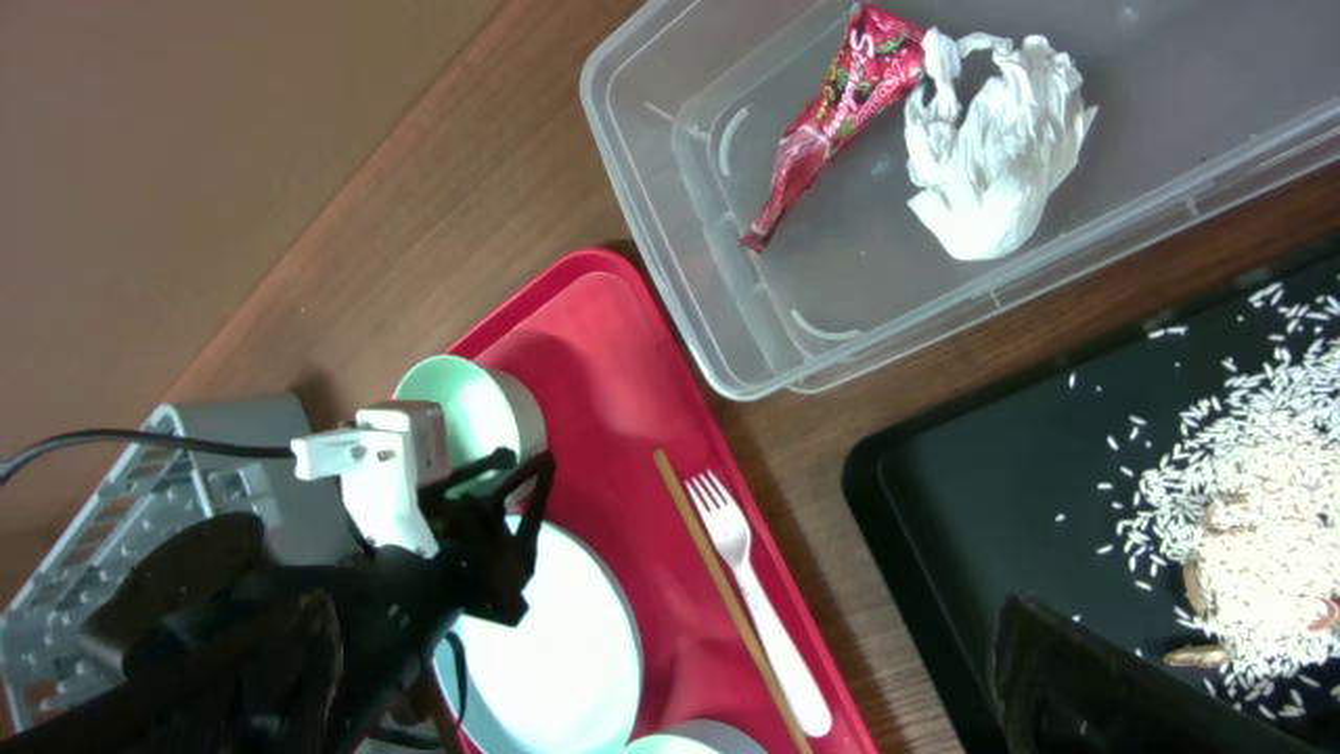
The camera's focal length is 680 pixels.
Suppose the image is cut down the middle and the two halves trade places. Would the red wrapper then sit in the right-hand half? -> no
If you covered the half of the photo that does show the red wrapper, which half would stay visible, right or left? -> left
